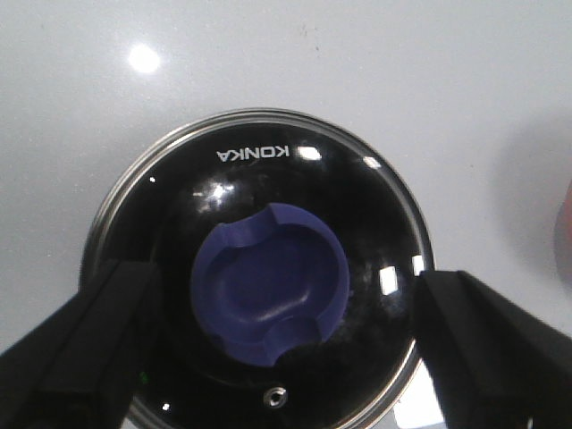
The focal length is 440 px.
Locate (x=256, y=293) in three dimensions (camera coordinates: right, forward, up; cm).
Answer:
(-1.2, 17.1, -3.9)

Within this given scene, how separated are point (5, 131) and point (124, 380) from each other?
0.286 m

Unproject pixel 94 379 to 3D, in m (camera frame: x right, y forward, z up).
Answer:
(-0.031, 0.071, -0.030)

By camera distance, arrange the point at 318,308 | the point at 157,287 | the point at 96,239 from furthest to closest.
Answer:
the point at 96,239, the point at 318,308, the point at 157,287

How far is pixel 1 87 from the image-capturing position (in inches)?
12.13

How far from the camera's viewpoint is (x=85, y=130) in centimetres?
30.8

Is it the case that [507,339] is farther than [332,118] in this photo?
No

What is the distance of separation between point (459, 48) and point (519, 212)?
13.1 cm

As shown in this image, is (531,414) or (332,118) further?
(332,118)

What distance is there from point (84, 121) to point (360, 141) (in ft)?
0.650

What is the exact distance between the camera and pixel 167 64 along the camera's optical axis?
0.319 meters

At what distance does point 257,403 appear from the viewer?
0.667 feet

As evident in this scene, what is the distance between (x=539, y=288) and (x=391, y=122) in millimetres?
157

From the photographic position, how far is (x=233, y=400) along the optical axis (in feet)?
0.666

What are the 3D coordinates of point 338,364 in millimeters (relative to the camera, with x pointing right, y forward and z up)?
(24, 209, -80)

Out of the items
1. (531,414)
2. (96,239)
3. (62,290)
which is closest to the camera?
(531,414)

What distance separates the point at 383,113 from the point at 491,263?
132 millimetres

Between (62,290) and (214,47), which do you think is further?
(214,47)

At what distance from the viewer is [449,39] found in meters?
0.339

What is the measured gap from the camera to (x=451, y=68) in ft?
1.101

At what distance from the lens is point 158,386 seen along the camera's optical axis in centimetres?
20.4

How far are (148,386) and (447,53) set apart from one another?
302 mm

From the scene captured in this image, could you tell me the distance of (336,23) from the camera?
33.4 centimetres
